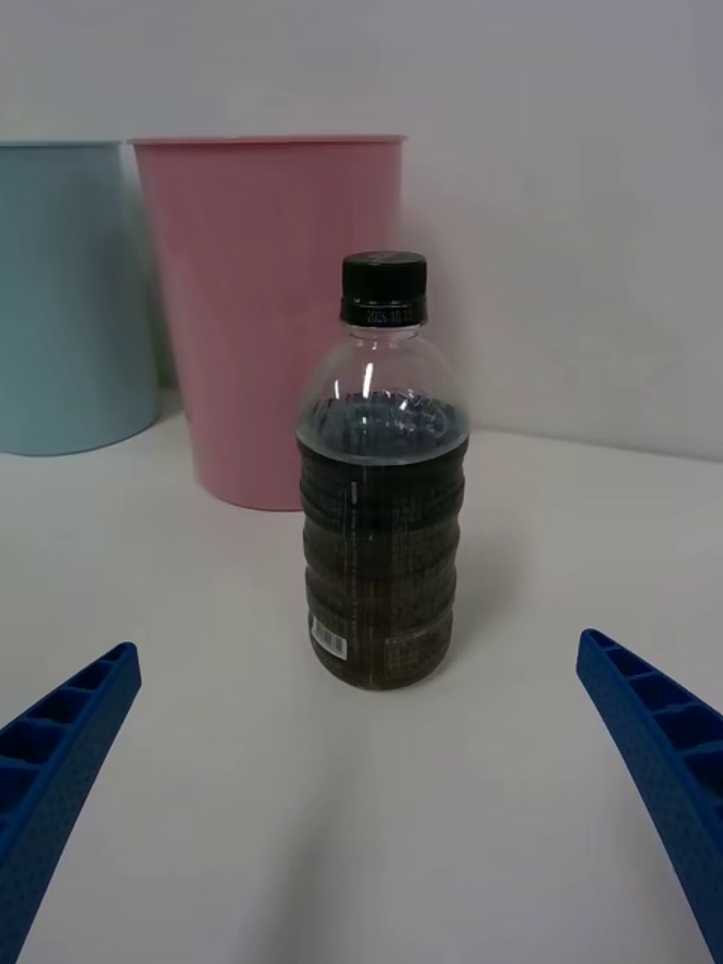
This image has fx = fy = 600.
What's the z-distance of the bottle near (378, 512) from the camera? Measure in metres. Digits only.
0.22
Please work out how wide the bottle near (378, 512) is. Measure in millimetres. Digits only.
65
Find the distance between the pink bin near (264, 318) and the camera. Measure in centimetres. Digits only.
34
